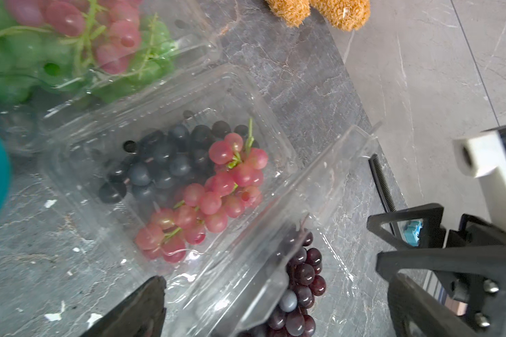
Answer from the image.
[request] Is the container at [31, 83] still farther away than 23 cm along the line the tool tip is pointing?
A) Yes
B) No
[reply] B)
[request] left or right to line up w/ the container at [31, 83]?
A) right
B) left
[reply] B)
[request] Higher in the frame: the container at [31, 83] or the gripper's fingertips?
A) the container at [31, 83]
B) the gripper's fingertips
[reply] A)
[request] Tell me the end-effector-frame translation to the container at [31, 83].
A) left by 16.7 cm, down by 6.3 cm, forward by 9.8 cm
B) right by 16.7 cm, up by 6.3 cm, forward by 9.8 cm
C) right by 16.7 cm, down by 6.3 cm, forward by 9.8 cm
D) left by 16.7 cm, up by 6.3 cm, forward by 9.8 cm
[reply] D)
